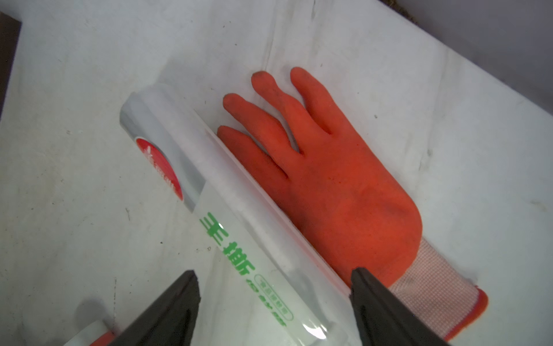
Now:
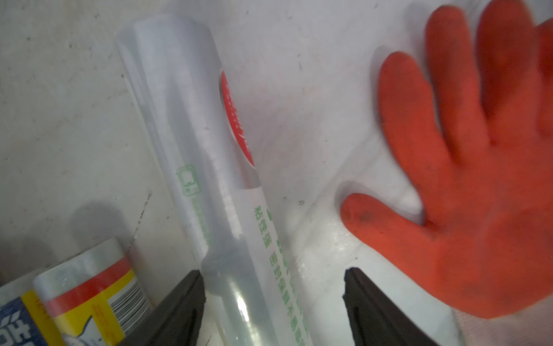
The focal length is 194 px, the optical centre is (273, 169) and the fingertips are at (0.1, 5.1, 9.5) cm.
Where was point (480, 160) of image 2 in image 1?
[299, 173]
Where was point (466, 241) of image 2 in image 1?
[319, 234]
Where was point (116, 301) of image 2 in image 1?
out of view
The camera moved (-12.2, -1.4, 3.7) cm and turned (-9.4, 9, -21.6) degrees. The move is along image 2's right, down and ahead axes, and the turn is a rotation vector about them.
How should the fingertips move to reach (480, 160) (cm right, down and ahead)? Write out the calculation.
Same point in image 1: (299, 173)
Lens distortion: small
With the camera's turn undone = (299, 173) rotated by (9.4, -9, 21.6) degrees = (272, 145)
Disparity in x = 272 - 480 = -208 px
Pixels from centre = 272 - 273 = -1 px
Depth = (focal length × move right - pixels from centre × move ahead) / disparity = (194 × (-12.2) - (-1) × 3.7) / (-208) = (-2366.8 - (-3.7)) / (-208) = -2363.1 / (-208) = 11.4 cm
Right of the camera = (x - centre x) × depth / focal length = (480 - 273) × 11.4 / 194 = 12.2 cm
Down from the camera = (y - centre y) × depth / focal length = (160 - 169) × 11.4 / 194 = -0.5 cm
From the fingertips = (right, down, depth) - fingertips = (12.2, -0.5, 11.4) - (0.1, 5.1, 9.5) = (12.1, -5.6, 1.9) cm
Would closing now pinch that exact spot? no
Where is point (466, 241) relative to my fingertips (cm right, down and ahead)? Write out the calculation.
Same point in image 1: (319, 234)
Lens distortion: small
With the camera's turn undone = (319, 234) rotated by (9.4, -9, 21.6) degrees = (267, 206)
Disparity in x = 267 - 466 = -199 px
Pixels from centre = 267 - 273 = -6 px
Depth = (focal length × move right - pixels from centre × move ahead) / disparity = (194 × (-12.2) - (-6) × 3.7) / (-199) = (-2366.8 - (-22.2)) / (-199) = -2344.6 / (-199) = 11.8 cm
Right of the camera ≈ 11.8 cm
Down from the camera ≈ 4.1 cm
From the fingertips = (right, down, depth) - fingertips = (11.8, 4.1, 11.8) - (0.1, 5.1, 9.5) = (11.7, -1.0, 2.3) cm
Would closing now pinch that exact spot? no
